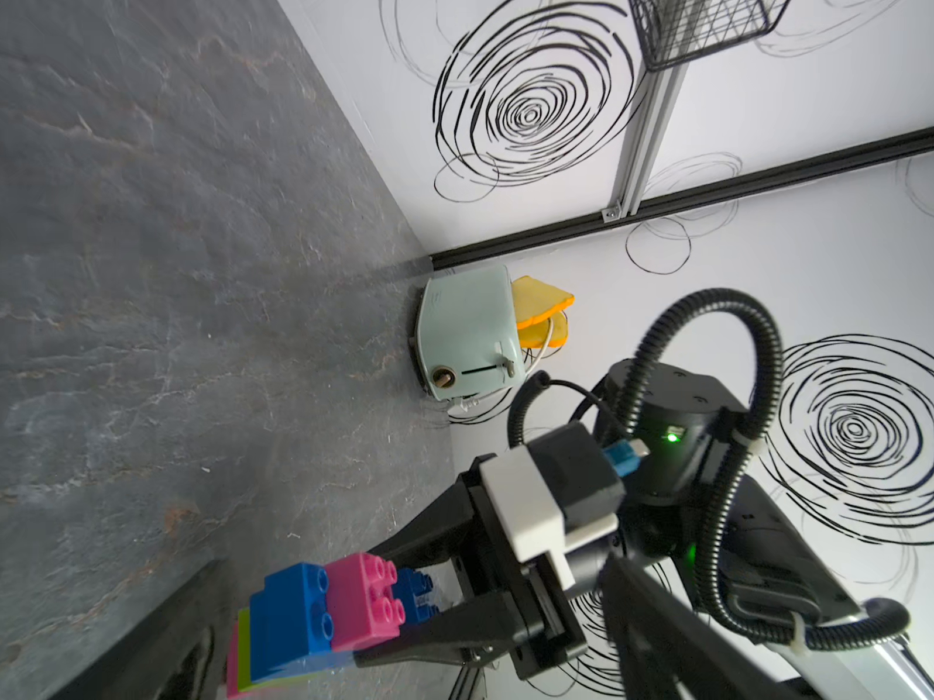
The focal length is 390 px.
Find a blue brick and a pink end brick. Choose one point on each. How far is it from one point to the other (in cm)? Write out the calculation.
Blue brick: pixel (293, 625), depth ~ 15.7 cm
Pink end brick: pixel (367, 613), depth ~ 16.2 cm
Offset across the image ~ 2.9 cm
Depth offset = 16.2 - 15.7 = 0.5 cm
Distance = sqrt(offset across the image**2 + depth offset**2) = sqrt(2.9**2 + 0.5**2) = 2.9 cm
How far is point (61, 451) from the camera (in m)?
0.152
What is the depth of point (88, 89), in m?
0.186
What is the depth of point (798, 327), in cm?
69.3
